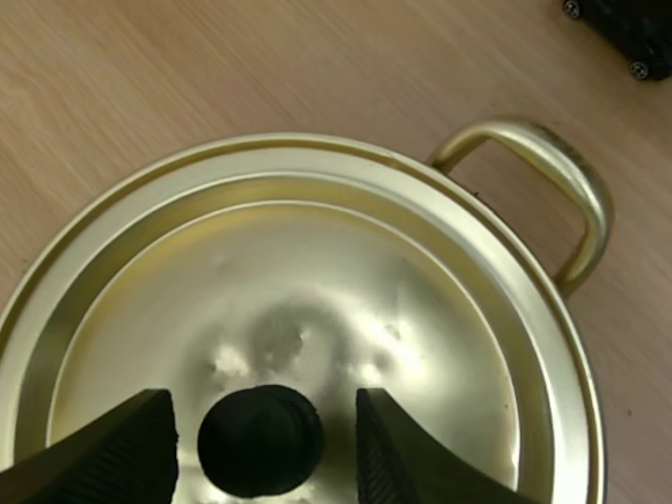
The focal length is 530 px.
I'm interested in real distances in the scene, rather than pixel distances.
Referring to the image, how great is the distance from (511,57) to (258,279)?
0.554 ft

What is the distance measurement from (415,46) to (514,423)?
0.589 ft

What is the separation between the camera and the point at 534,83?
24.4 cm

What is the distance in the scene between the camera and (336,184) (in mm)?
159

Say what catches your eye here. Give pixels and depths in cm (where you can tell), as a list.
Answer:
- lid (286, 291): 15.7 cm
- black knob (260, 439)

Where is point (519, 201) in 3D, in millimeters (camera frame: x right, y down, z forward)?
(79, -22, 230)

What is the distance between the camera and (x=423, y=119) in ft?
0.796

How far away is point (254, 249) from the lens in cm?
16.0

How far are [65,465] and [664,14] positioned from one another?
261 millimetres

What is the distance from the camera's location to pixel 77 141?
0.250 m

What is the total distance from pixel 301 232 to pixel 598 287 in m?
0.134

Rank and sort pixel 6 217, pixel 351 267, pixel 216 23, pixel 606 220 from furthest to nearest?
pixel 216 23 > pixel 6 217 > pixel 351 267 > pixel 606 220

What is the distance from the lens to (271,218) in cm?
16.2

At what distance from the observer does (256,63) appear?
0.255 metres

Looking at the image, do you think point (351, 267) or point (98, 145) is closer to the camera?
point (351, 267)

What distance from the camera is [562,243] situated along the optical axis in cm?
22.4

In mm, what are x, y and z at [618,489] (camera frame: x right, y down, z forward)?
(108, 91, 198)

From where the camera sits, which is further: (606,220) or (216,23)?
(216,23)
